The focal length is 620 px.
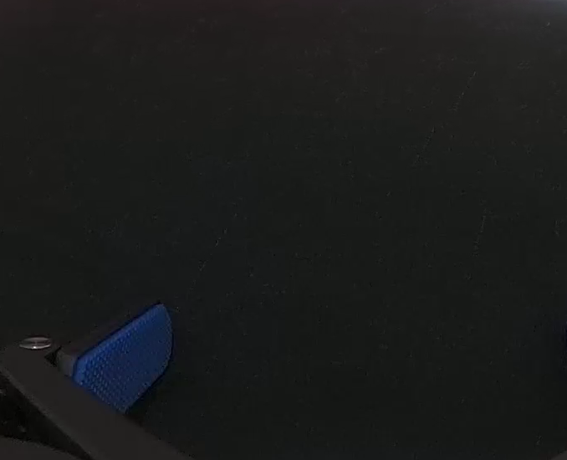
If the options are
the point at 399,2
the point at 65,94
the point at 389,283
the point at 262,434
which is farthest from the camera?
the point at 399,2

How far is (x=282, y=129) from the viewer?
20.7 cm

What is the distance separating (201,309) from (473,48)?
0.522 ft

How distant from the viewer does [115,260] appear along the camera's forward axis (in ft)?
0.562

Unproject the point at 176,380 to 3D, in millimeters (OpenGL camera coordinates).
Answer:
(-26, -36, -146)

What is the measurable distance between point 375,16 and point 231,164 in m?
0.115

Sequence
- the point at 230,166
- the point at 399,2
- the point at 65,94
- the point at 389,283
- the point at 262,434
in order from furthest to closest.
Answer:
the point at 399,2, the point at 65,94, the point at 230,166, the point at 389,283, the point at 262,434

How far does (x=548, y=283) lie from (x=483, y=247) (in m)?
0.020

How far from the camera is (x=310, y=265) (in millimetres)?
167

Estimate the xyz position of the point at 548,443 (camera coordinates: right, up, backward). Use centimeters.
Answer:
(5.7, -5.0, -12.7)

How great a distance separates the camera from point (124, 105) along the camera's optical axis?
22.2 cm

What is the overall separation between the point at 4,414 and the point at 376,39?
20.9 cm

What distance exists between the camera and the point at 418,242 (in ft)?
0.556

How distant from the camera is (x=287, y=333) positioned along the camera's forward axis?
15.3 centimetres

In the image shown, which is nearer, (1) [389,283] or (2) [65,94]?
(1) [389,283]

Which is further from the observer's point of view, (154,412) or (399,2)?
(399,2)

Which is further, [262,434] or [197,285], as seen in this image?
[197,285]

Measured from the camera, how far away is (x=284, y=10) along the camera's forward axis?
27.2cm

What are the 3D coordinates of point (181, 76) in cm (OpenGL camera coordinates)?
(-4.0, 5.8, -23.5)

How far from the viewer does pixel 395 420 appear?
13.6 centimetres

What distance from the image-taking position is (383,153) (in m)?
0.195

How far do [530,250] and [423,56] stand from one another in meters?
0.105

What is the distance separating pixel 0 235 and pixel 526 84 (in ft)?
0.631
